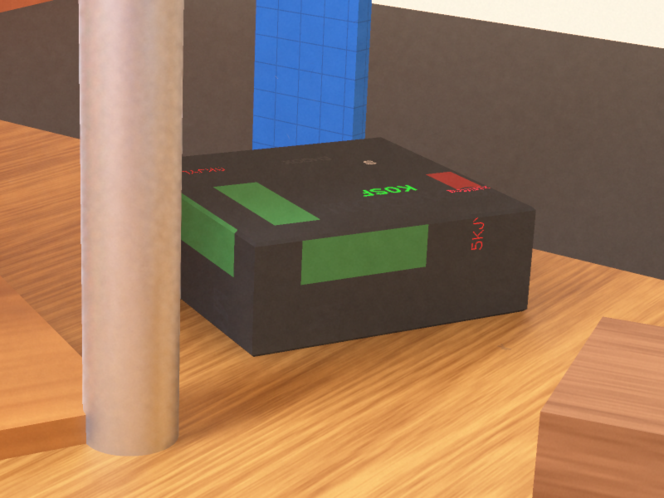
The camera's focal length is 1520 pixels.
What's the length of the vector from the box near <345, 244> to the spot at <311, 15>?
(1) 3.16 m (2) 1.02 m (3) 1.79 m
3
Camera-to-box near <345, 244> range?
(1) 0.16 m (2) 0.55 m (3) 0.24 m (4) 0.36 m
4
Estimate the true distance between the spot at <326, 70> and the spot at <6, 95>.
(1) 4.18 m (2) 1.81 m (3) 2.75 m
2
